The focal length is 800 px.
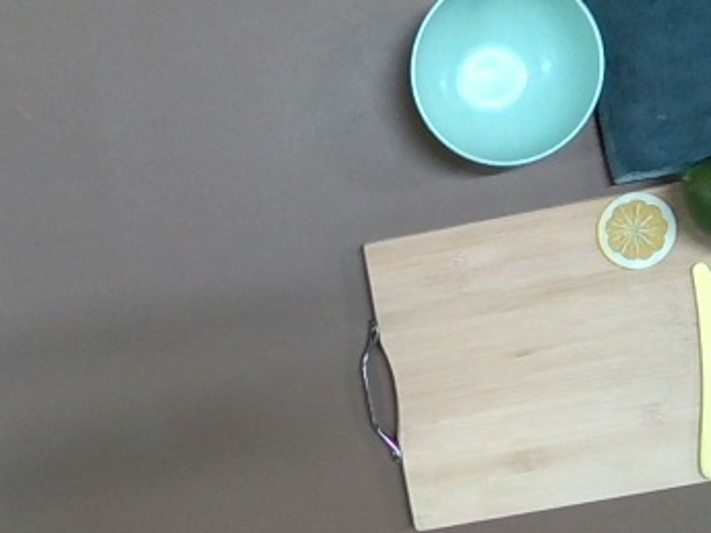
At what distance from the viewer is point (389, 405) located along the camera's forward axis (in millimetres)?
637

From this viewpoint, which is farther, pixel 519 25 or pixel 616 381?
pixel 616 381

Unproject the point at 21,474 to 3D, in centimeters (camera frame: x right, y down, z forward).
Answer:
(-27.4, 17.1, 63.0)

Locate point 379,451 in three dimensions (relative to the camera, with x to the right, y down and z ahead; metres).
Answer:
(0.018, 0.149, 0.643)

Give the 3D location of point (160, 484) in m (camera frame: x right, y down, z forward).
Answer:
(-0.160, 0.178, 0.637)

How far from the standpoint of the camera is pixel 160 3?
0.597 metres

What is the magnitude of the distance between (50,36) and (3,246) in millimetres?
167

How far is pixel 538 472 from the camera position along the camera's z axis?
64.3 centimetres

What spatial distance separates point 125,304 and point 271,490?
0.629 ft

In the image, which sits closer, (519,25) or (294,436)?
(519,25)

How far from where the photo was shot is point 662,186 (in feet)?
2.056

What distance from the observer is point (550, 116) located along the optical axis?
23.47 inches

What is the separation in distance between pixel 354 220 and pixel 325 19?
152 millimetres

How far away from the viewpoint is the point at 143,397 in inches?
24.76

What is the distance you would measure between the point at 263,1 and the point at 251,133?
9.8 cm

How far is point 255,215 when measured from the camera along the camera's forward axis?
619 mm

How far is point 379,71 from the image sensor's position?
61.2 cm

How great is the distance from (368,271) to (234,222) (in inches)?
4.36

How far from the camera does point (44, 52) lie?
59.6cm

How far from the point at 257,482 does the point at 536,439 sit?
8.86 inches
